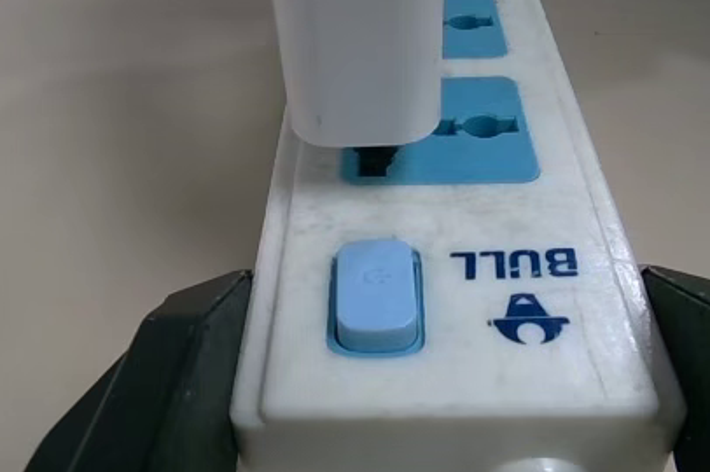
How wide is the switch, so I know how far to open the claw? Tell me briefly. Best guess: 1.2 cm.
